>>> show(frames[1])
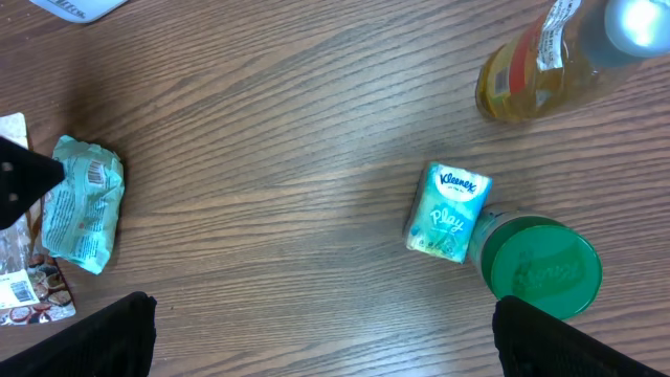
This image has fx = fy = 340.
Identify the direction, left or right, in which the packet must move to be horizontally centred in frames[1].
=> Right.
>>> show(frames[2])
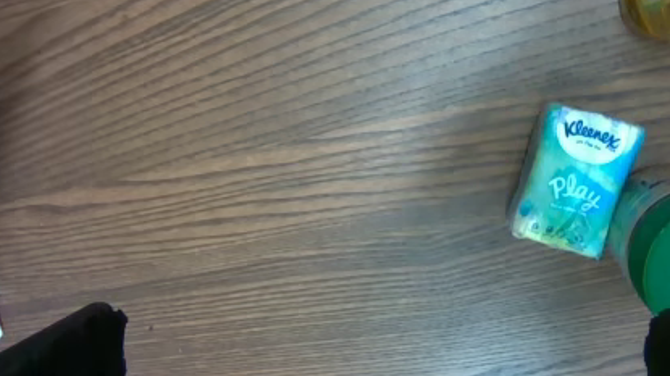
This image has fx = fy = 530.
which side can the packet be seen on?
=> Right.
